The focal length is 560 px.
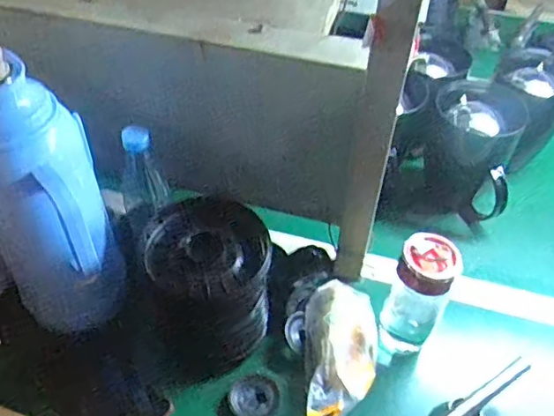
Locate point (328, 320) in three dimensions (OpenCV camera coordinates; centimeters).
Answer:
(6.4, 13.9, 68.7)

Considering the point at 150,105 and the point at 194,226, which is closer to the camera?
the point at 194,226

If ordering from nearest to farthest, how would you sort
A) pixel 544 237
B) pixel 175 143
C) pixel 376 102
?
1. pixel 376 102
2. pixel 175 143
3. pixel 544 237

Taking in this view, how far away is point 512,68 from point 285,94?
16.79 inches

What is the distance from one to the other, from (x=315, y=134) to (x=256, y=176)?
0.445 ft

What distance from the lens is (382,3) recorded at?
516 mm

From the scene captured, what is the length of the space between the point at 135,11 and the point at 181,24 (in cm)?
6.6

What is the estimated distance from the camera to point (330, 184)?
0.71 m

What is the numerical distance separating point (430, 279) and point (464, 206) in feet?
1.10

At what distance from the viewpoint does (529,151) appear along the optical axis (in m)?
0.94

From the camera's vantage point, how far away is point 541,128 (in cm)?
87.7

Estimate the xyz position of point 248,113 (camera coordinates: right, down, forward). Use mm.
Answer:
(-36, -120, 704)

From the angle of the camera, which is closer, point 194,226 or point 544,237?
point 194,226

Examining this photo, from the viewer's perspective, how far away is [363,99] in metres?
0.59

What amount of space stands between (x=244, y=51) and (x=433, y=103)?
0.33 metres

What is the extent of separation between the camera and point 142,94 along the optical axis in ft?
2.39

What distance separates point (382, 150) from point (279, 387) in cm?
31.2

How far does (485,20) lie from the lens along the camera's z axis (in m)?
1.22

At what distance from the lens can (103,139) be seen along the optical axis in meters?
0.78

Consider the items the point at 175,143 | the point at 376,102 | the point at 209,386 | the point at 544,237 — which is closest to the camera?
the point at 376,102

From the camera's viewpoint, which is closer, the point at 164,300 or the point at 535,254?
the point at 164,300

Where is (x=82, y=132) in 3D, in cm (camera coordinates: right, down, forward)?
(-21.5, -8.3, 61.3)

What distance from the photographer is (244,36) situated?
0.64m
